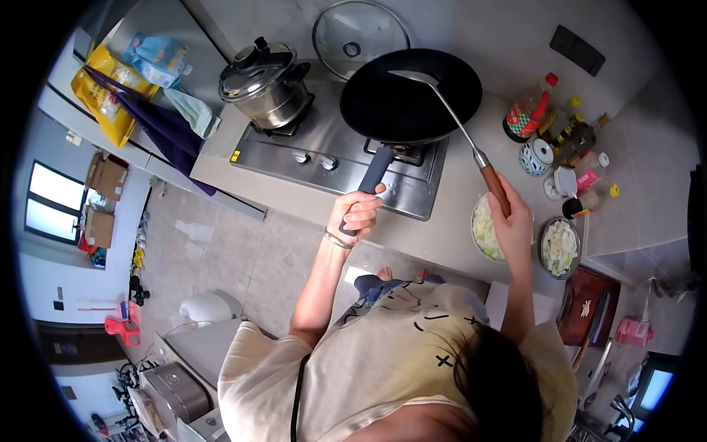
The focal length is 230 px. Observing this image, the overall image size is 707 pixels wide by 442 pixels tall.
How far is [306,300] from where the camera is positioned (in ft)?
1.238

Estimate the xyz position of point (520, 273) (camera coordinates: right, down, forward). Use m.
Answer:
(0.236, 0.077, 0.272)

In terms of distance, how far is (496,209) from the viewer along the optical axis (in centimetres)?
29.2

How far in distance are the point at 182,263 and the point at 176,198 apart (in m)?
0.788

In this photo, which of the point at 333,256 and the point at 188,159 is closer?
the point at 333,256

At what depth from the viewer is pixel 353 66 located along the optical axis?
0.714 meters

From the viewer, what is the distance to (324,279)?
15.05 inches

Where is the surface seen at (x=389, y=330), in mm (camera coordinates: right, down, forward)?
(33, 131, 251)

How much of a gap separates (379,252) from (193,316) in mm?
1336

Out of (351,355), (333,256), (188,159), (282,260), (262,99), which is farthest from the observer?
(282,260)

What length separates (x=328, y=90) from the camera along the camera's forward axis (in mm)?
832

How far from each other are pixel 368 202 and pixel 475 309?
36.0 cm

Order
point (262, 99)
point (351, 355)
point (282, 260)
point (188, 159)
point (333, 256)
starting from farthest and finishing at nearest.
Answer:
point (282, 260)
point (188, 159)
point (262, 99)
point (333, 256)
point (351, 355)

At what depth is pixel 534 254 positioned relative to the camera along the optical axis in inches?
20.81

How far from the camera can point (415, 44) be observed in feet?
1.672

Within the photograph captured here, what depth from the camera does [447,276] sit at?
132.8cm

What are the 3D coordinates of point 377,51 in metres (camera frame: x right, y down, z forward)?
(0.053, -0.599, 0.624)

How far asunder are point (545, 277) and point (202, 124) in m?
1.400

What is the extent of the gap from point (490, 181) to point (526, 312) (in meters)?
0.219

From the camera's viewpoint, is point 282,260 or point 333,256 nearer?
point 333,256

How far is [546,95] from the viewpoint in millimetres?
376

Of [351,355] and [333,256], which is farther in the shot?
[333,256]

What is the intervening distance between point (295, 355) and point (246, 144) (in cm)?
73.9
